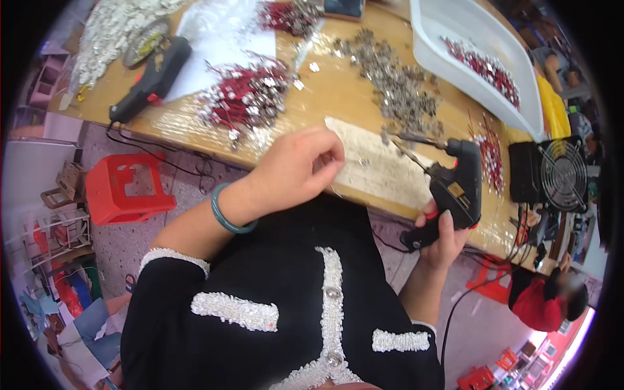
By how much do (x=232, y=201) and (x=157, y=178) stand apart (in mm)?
1031

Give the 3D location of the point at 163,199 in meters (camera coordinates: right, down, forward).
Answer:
(-0.865, -0.027, 0.955)

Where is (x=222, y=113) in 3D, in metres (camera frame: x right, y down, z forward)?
(-0.115, -0.119, 0.227)

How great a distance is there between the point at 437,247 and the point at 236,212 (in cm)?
25.5

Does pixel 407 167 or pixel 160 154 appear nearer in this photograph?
pixel 407 167

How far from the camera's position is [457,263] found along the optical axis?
3.773ft

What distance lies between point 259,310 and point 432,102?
0.374m

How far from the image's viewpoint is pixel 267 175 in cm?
20.4

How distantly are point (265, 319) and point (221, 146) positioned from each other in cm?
22.9

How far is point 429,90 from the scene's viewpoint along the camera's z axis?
26.1cm

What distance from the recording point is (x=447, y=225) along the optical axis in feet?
0.639

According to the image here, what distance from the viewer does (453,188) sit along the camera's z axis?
176 mm

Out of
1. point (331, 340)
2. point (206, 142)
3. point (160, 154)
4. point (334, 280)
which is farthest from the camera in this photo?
point (160, 154)

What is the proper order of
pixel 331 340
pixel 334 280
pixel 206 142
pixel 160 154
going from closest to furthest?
pixel 331 340, pixel 334 280, pixel 206 142, pixel 160 154

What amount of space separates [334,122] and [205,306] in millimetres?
267

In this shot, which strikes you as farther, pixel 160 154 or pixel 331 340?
pixel 160 154

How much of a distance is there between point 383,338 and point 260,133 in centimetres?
30.1

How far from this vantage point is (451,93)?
263 mm

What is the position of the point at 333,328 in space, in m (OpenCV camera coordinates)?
(0.024, 0.124, 0.170)

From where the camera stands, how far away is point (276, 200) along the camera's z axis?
0.689 feet

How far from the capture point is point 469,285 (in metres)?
1.192

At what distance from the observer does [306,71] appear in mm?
249
